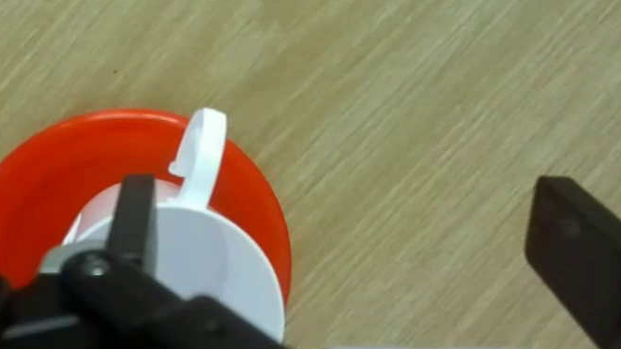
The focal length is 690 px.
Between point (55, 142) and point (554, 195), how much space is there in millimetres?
188

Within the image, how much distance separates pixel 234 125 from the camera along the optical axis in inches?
11.61

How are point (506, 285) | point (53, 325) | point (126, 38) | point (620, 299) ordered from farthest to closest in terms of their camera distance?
point (506, 285), point (126, 38), point (620, 299), point (53, 325)

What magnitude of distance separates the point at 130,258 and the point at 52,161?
163 millimetres

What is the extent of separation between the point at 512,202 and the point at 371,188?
0.069 meters

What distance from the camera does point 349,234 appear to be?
317 mm

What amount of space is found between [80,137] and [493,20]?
19.2 centimetres

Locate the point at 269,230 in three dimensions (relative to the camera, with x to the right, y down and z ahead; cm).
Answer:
(-1.8, 2.3, 29.5)

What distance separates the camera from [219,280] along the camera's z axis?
0.199 metres

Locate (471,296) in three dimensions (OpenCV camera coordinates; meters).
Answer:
(0.073, 0.056, 0.338)

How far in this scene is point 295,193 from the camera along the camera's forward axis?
1.008 feet

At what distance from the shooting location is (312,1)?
0.973 feet

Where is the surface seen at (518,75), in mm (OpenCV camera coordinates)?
(94, -46, 329)

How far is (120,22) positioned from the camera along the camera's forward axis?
0.901 ft

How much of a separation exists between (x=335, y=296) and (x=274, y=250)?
41mm

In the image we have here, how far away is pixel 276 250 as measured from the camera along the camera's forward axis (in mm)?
297

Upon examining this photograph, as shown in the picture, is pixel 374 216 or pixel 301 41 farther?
pixel 374 216

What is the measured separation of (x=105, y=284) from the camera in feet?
0.355

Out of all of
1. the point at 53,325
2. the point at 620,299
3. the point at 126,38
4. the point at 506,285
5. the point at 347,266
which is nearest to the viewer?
the point at 53,325

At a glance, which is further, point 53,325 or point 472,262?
point 472,262

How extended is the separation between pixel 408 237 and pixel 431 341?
0.166 ft

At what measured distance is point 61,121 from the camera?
10.48 inches

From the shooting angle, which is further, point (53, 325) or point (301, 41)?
point (301, 41)
